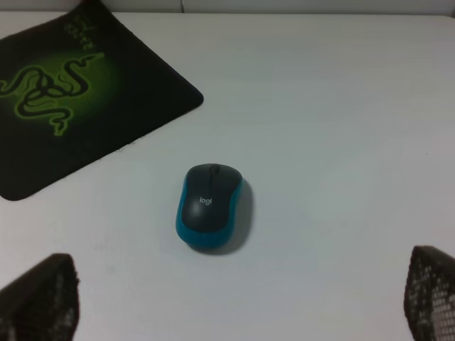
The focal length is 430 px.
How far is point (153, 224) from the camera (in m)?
0.42
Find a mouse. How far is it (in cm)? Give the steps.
Location: (212, 185)
Edge pixels: (179, 200), (235, 211)
Apparent size = √((235 − 179)² + (211 − 200)²) = 57 px
Actual size ≈ 5.3 cm
Depth = focal length × actual size / apparent size = 430 × 5.3 / 57 = 40.0 cm
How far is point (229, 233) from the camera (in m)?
0.39
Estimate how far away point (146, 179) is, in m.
0.46
